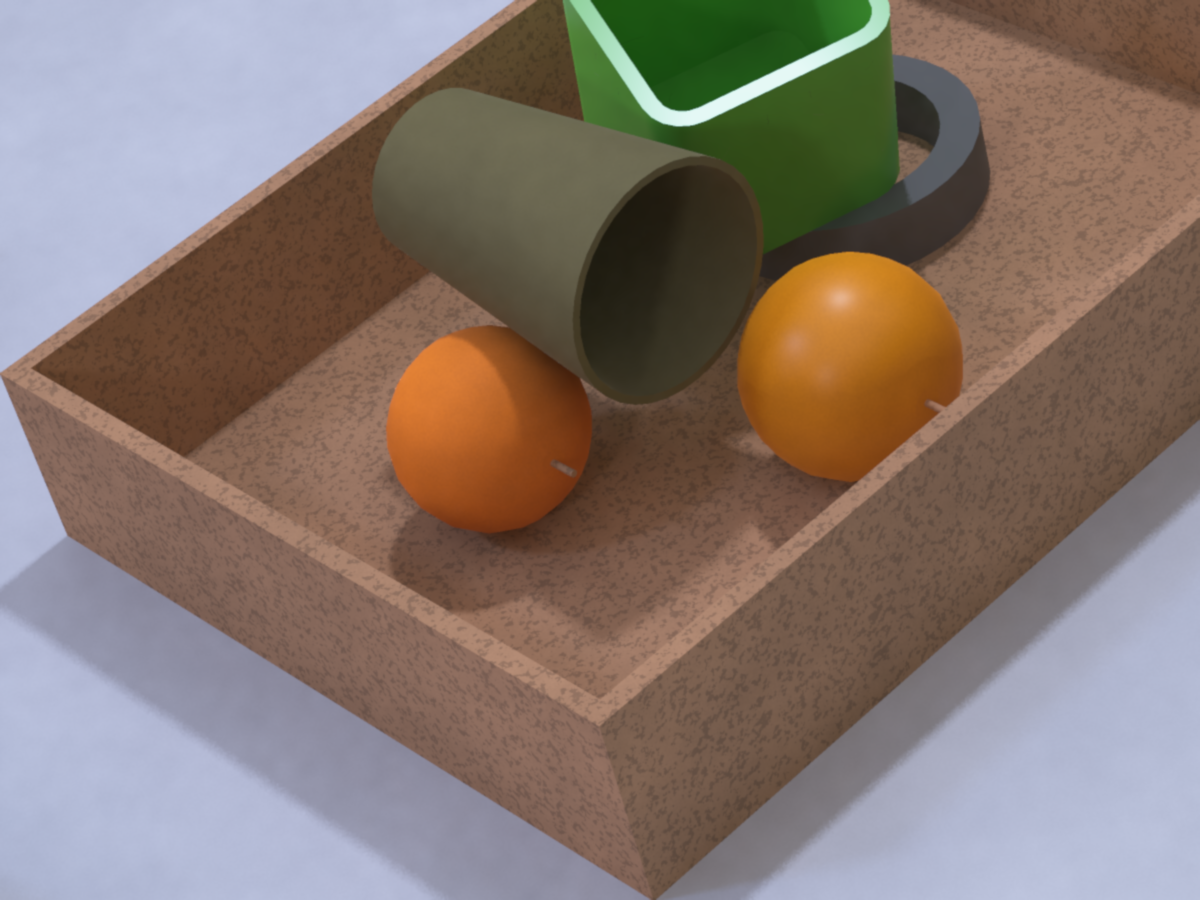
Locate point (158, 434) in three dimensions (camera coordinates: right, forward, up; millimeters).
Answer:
(-155, 1346, 5)

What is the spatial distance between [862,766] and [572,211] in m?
0.197

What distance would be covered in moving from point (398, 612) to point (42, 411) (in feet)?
0.618

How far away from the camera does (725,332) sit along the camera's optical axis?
1261 mm

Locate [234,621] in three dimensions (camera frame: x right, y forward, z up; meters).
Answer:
(-0.121, 1.272, -0.057)

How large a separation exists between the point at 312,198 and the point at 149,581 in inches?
5.94

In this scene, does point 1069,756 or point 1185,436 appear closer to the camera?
point 1069,756

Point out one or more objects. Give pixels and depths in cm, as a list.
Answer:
- bin [768, 127]: 127.8 cm

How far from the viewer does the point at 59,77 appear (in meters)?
1.572

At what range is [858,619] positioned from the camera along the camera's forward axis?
1.169 m

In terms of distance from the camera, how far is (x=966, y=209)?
1.356 meters

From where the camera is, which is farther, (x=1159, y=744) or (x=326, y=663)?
(x=326, y=663)

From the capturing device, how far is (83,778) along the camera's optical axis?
4.090ft

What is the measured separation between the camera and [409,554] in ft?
4.235

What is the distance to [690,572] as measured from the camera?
1.253m

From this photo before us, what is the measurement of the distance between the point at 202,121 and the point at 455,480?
0.328 m

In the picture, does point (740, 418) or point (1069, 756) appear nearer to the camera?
point (1069, 756)

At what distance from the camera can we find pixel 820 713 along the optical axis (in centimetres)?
117.3
